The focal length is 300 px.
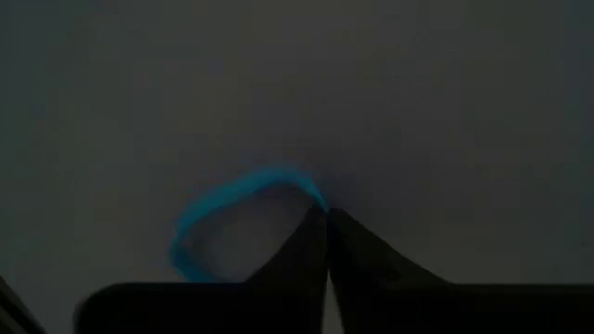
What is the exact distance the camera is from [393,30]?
8.5cm

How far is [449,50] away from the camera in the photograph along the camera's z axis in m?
0.085

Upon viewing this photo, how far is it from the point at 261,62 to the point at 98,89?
0.177 ft

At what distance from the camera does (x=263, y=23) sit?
8.8 centimetres

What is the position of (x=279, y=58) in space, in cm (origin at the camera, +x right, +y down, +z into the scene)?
(-0.6, -3.3, 9.0)

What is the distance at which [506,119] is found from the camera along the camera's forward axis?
89 millimetres

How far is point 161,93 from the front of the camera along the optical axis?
95 mm

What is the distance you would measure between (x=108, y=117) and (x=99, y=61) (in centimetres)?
1.7

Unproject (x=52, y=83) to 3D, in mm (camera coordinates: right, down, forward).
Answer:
(-80, -28, 97)

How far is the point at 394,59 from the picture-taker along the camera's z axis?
0.286ft

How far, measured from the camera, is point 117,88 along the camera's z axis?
9.6 centimetres

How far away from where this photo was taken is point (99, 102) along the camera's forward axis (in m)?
0.097

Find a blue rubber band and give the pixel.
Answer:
(232, 218)

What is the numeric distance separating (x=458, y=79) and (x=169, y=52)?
0.087m

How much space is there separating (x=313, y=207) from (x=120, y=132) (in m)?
0.069
